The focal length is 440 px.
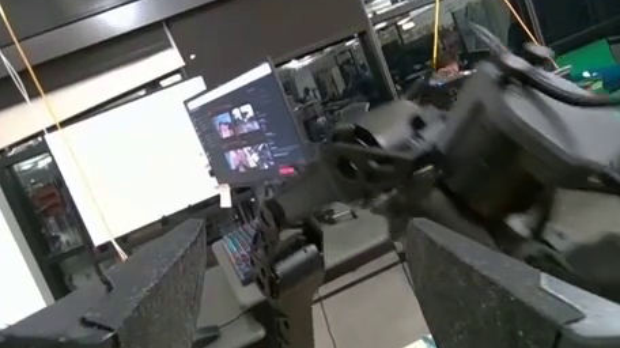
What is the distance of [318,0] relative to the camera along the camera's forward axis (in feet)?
11.370

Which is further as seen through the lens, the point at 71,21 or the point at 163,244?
the point at 71,21

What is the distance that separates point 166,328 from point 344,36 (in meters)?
3.644

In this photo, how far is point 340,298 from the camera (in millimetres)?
2920

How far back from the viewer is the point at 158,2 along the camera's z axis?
323.4 centimetres

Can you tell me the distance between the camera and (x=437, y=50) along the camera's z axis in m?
3.748

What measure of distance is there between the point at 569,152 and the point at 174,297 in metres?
0.200

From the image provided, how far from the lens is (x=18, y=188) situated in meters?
3.196

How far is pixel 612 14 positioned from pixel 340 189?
15.599ft

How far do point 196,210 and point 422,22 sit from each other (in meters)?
2.393

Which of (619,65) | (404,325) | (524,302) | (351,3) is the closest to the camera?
(524,302)

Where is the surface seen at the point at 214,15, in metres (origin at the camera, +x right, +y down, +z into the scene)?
(-0.745, -1.229, 3.324)

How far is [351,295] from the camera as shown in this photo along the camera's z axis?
9.503 feet

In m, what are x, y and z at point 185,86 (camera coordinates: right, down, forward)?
(-0.964, -0.678, 3.316)

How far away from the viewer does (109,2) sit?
10.402 ft

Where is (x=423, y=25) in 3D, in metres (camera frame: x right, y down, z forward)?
(0.929, -1.233, 3.702)

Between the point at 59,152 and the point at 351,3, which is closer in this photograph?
the point at 59,152

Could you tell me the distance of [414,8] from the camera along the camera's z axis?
3.677 metres

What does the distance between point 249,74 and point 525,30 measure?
3.503m

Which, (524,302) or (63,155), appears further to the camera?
(63,155)

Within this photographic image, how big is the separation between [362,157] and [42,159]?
3.596m

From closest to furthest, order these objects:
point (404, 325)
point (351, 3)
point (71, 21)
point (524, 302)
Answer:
point (524, 302), point (404, 325), point (71, 21), point (351, 3)

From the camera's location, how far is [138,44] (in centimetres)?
324.1
